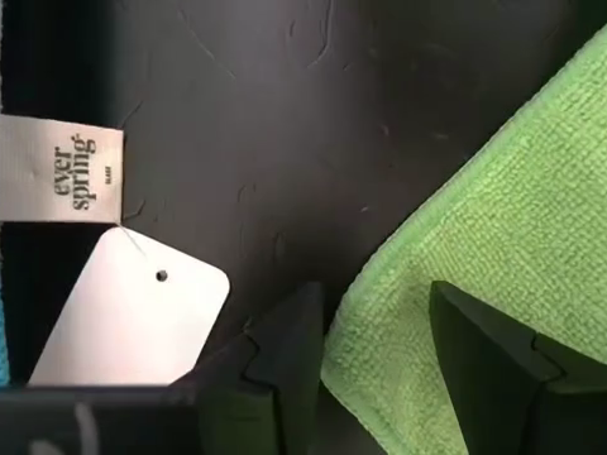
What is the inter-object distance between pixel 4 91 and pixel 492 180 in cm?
13.4

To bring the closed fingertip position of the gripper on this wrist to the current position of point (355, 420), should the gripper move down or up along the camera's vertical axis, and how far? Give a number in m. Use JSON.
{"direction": "down", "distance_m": 0.033}

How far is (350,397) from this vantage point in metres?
0.11

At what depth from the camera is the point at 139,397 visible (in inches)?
1.43

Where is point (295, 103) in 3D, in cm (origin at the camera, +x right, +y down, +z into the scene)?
(-0.2, -3.5, 11.5)

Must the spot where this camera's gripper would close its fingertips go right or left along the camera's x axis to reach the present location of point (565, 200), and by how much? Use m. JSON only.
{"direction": "right", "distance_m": 0.054}

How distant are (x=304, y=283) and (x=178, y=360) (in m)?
0.04

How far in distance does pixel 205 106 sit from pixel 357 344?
7.6 cm

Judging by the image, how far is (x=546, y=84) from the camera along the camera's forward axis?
0.12 metres

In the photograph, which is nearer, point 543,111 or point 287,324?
point 287,324

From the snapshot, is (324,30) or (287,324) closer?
(287,324)

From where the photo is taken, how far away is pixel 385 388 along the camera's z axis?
0.11 metres

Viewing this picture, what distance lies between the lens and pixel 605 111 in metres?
0.11

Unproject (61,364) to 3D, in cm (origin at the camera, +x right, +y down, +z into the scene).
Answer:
(-6.3, 3.6, 11.2)

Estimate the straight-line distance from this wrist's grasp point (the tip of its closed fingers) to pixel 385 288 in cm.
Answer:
0.4

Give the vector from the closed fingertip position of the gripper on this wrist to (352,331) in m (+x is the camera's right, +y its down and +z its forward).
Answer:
(-0.007, 0.008, 0.001)

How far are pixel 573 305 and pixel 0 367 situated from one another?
0.14 metres

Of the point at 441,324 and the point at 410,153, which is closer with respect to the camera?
the point at 441,324

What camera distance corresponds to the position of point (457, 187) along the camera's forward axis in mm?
112

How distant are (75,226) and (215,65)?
57 mm

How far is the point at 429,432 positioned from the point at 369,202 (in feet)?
0.21

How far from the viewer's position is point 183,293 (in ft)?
0.37

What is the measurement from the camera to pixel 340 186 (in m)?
0.11

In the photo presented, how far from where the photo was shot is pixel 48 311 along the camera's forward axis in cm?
11.3

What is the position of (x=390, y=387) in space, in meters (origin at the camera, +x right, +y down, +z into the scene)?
(0.024, 0.043, 0.109)
